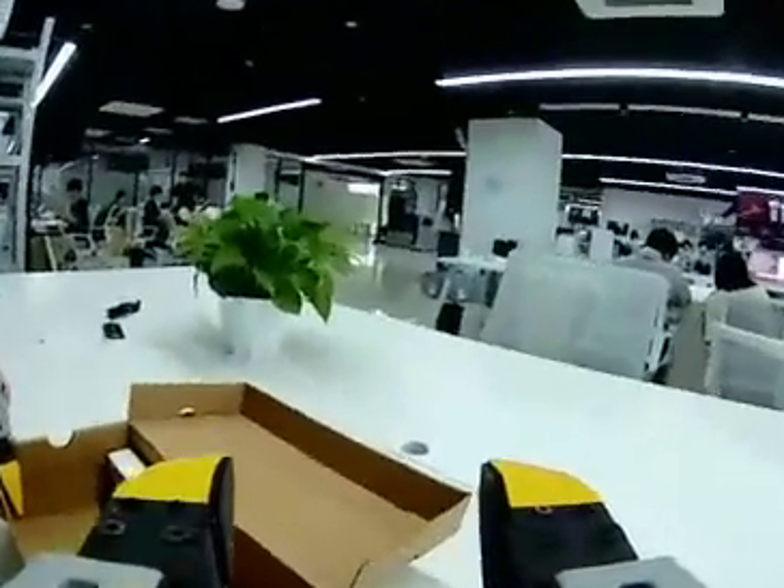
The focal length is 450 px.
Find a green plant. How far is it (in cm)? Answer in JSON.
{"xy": [258, 250], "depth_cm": 86.8}
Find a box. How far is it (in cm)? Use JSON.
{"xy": [331, 513], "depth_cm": 32.8}
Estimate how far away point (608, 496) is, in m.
0.44
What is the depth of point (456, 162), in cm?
542.3
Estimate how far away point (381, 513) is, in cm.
34.4
